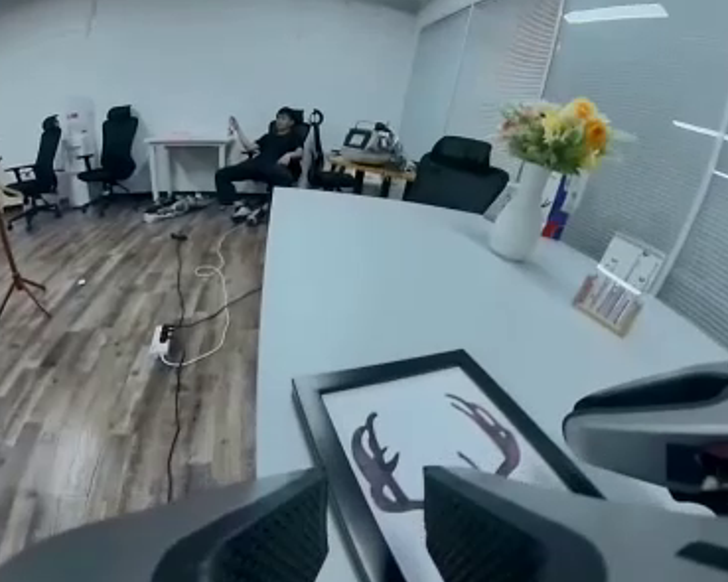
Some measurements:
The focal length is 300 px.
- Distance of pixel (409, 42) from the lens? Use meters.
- 3.093 m
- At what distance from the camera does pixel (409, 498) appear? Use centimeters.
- 13.6 cm
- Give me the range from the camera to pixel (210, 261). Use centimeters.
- 208.9 cm
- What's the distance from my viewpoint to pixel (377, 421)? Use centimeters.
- 18.1 cm
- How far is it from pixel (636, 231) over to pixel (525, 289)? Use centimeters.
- 114.9 cm
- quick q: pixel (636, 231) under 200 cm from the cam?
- yep
